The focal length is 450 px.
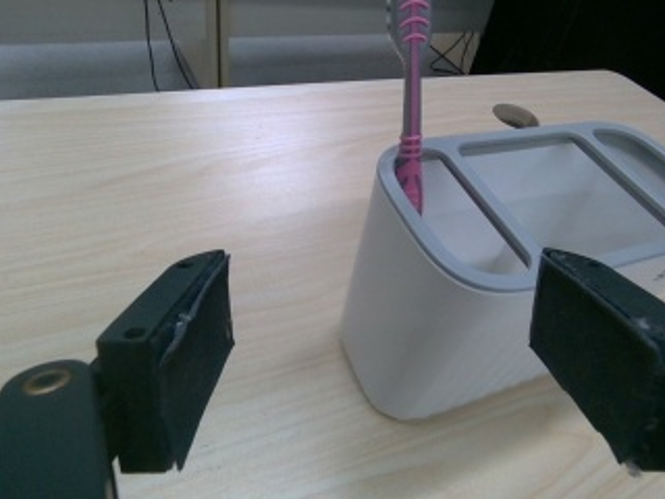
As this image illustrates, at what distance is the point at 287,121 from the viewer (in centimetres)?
38.3

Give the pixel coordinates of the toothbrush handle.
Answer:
[408,102]

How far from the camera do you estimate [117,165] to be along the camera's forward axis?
1.023ft

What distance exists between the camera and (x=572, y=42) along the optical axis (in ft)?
4.21

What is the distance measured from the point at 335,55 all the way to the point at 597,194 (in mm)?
1695

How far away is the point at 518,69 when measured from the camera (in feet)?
4.81

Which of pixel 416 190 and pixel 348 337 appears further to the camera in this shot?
pixel 348 337

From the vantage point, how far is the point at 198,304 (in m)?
0.08

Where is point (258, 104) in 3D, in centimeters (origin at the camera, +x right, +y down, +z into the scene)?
(-6.4, -12.5, 39.2)

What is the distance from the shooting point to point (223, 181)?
317 mm

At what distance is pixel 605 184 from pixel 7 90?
1.68 meters

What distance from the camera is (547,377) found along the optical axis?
0.813ft

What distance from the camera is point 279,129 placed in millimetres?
371

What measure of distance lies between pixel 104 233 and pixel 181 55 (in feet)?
4.29

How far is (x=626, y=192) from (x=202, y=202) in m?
0.24

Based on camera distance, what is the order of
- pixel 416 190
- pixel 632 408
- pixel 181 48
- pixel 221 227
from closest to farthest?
1. pixel 632 408
2. pixel 416 190
3. pixel 221 227
4. pixel 181 48

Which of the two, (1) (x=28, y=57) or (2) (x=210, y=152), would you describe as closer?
(2) (x=210, y=152)

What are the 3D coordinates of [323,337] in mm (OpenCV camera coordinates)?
(-5, 48, 244)
